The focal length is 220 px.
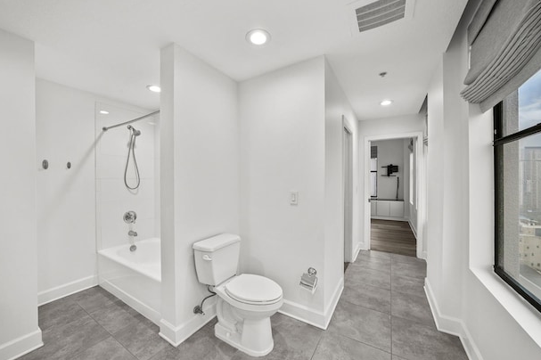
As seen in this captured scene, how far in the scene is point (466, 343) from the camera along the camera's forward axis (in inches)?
65.3

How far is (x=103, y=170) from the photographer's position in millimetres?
2706

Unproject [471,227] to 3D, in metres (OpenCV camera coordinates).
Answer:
(1.42, 0.34, 1.59)

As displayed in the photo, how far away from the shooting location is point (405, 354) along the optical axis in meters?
1.62

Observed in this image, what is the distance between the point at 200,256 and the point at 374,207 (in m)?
6.44

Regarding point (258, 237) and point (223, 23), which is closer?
point (223, 23)

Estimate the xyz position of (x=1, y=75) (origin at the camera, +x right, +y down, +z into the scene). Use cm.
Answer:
(-188, -73, 150)

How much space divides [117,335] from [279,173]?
1.91 m

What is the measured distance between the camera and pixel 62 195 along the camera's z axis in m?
2.38

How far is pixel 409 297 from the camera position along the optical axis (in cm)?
241

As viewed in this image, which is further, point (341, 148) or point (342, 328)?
point (341, 148)

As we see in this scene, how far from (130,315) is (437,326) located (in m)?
2.73

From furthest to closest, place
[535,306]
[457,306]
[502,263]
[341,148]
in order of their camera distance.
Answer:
[341,148]
[457,306]
[502,263]
[535,306]

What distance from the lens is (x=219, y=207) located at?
84.3 inches

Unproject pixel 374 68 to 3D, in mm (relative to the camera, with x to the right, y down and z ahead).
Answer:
(1025, -1103, 2207)

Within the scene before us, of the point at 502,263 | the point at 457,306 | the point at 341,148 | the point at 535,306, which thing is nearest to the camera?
the point at 535,306

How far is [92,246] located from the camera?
2595mm

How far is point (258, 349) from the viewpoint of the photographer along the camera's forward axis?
159 cm

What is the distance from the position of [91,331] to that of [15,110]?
182 centimetres

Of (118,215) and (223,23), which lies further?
(118,215)

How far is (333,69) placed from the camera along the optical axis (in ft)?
7.31

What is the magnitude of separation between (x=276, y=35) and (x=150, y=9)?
85cm

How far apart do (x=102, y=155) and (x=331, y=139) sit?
8.95 feet
